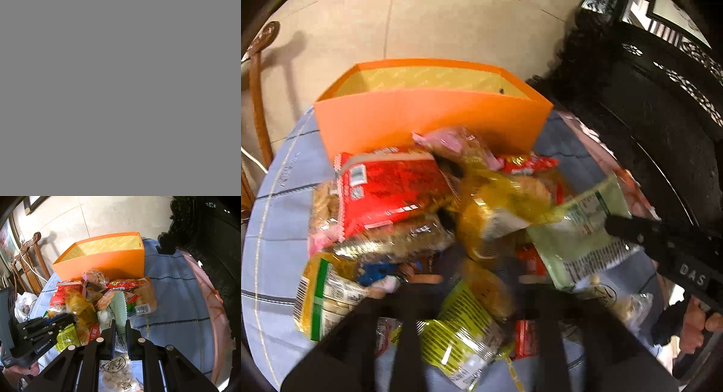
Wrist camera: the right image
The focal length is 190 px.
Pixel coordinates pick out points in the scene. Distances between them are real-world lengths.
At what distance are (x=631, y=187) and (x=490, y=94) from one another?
1.480 ft

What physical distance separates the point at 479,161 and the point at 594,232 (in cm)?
13.8

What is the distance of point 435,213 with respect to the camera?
14.9 cm

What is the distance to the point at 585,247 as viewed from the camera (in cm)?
14.0

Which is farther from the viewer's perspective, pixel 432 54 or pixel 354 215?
pixel 432 54

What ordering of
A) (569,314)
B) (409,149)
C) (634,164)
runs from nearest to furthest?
(569,314) < (409,149) < (634,164)

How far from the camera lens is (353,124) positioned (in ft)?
0.559

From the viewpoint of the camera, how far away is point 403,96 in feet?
0.557

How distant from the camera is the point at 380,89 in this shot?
30.6 cm

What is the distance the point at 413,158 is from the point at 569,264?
17.4cm

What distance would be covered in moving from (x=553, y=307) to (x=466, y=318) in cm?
9.0

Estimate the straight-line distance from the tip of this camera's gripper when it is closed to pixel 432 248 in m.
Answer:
0.039

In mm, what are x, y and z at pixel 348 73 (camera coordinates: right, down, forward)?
(-233, -222, 207)

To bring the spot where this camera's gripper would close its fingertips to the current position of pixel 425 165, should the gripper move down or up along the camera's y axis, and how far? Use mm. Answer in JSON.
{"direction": "up", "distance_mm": 66}

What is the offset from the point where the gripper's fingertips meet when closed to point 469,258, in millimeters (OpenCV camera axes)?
(-10, 24, 45)

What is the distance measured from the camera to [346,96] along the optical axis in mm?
139

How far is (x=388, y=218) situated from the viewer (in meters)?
0.123

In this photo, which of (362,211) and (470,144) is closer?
(362,211)

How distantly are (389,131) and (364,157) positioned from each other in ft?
0.261

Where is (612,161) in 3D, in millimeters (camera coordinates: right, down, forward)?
(381, -107, 428)

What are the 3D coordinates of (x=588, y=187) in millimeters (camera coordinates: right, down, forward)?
(220, -23, 332)

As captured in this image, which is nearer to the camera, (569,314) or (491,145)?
(569,314)

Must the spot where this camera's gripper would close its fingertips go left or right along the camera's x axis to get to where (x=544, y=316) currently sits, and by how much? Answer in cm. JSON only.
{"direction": "right", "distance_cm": 2.4}

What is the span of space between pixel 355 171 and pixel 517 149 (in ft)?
0.825

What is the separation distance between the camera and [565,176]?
334 mm

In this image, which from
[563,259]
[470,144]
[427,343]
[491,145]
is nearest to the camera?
[427,343]

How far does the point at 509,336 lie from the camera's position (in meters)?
0.140
